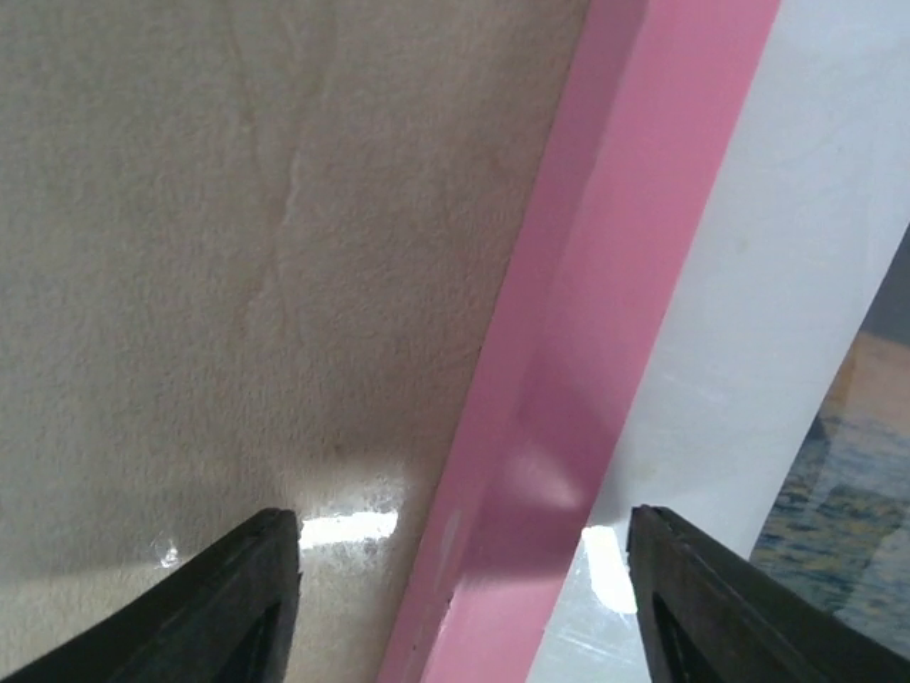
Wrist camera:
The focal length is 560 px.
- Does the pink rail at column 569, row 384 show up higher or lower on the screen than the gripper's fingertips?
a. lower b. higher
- b.
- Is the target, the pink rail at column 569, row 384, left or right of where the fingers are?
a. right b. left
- a.
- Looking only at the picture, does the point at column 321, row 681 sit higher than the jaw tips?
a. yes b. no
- b.
